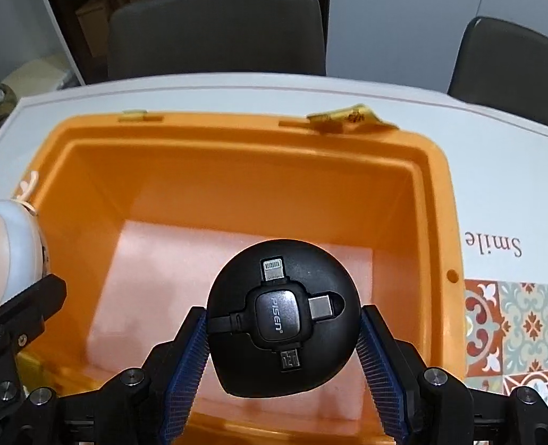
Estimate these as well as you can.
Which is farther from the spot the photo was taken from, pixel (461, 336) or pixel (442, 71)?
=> Farther: pixel (442, 71)
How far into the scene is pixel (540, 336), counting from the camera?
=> About 0.249 metres from the camera.
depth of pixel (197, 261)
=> About 0.304 metres from the camera.
